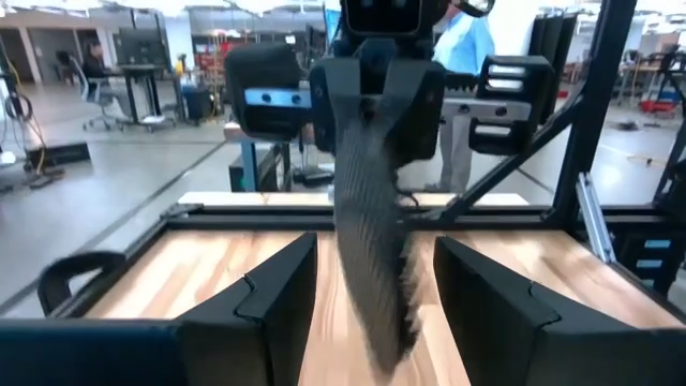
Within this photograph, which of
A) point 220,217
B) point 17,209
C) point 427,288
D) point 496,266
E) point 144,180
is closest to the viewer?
point 496,266

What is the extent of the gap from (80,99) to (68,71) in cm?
45.2

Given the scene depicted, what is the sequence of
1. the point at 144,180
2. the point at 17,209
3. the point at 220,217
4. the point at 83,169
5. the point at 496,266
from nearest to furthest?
the point at 496,266
the point at 220,217
the point at 17,209
the point at 144,180
the point at 83,169

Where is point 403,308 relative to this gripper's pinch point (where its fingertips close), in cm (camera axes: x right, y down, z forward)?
(0.5, 1.0, -2.0)

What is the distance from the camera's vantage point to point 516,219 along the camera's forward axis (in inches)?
25.22

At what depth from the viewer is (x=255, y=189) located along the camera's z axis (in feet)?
5.730

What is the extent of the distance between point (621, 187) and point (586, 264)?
124.07 inches

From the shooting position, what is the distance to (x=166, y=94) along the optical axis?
16.082 feet

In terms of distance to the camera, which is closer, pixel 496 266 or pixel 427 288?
pixel 496 266

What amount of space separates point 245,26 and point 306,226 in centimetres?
463.4

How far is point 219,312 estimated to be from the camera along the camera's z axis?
62 mm

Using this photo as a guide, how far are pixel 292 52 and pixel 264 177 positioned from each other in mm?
1739

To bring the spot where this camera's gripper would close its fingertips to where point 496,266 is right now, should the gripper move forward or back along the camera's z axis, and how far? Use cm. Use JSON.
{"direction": "back", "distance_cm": 2.8}

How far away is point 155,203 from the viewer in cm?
285.8

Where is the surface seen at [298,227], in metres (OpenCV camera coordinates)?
(-0.085, 0.058, 0.633)

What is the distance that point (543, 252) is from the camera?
565mm

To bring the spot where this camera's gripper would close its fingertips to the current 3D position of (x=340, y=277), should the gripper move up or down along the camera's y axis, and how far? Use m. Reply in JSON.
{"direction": "down", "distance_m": 0.098}

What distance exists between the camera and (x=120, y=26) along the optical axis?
450.0cm

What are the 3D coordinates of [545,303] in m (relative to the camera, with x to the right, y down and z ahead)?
(0.037, 0.020, 0.063)

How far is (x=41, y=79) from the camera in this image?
4512 mm

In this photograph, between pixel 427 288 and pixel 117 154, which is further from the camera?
pixel 117 154

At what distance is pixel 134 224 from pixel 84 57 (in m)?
3.358

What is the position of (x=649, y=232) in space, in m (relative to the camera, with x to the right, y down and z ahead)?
(0.558, 0.066, 0.631)

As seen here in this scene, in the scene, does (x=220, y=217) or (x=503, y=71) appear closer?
(x=503, y=71)

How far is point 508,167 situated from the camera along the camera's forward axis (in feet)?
1.940

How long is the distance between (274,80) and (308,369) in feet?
0.927

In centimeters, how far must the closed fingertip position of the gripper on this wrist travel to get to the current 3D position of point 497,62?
14.2
